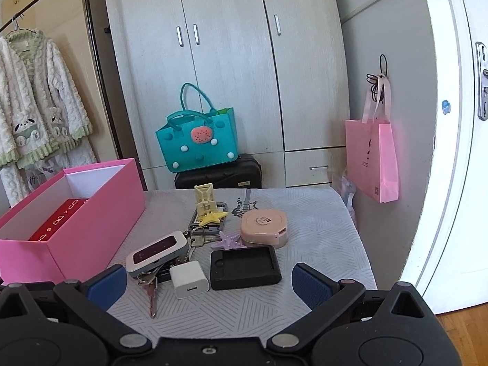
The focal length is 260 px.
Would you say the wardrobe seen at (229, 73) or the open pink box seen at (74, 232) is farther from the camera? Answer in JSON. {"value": "wardrobe"}
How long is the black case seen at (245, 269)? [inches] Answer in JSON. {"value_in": 3.4}
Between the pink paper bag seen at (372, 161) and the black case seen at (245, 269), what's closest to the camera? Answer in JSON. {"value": "black case"}
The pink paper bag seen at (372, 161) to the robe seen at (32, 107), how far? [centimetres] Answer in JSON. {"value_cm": 138.3}
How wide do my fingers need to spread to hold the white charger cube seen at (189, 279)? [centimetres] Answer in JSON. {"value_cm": 4.2}
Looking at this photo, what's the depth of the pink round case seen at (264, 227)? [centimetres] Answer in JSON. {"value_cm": 37.2}
